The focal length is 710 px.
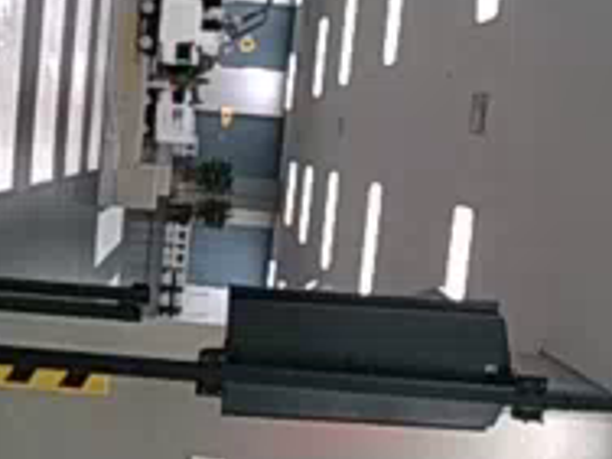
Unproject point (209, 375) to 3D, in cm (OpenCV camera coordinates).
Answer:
(-23.4, 35.1, 169.4)

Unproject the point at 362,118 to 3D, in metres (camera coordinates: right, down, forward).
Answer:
(0.599, -1.221, 7.831)

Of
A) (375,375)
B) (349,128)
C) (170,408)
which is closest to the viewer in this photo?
(375,375)

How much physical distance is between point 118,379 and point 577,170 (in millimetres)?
2186

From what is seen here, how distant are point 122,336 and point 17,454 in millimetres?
587

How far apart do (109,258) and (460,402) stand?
6232 mm

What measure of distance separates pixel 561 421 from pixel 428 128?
319.5 centimetres

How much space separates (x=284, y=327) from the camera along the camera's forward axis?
1.781 m

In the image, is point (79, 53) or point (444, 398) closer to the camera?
point (444, 398)

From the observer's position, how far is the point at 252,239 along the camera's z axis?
1261.0cm

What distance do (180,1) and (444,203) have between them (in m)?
5.068

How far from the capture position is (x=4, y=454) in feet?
7.868

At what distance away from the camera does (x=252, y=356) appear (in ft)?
5.701

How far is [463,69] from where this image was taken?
4886 mm

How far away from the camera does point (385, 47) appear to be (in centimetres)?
697.4

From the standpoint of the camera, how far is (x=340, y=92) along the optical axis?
29.268ft

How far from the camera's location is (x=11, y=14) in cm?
332.1

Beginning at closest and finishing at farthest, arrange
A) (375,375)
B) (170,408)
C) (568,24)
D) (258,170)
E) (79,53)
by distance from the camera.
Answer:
(375,375), (170,408), (568,24), (79,53), (258,170)

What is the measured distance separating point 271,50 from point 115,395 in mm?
10338

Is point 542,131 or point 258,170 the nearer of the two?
point 542,131

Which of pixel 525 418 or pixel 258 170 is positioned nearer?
pixel 525 418

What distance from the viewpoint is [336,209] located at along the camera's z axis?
817.1 centimetres

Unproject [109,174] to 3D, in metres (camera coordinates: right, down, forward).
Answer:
(-1.953, -0.548, 6.780)
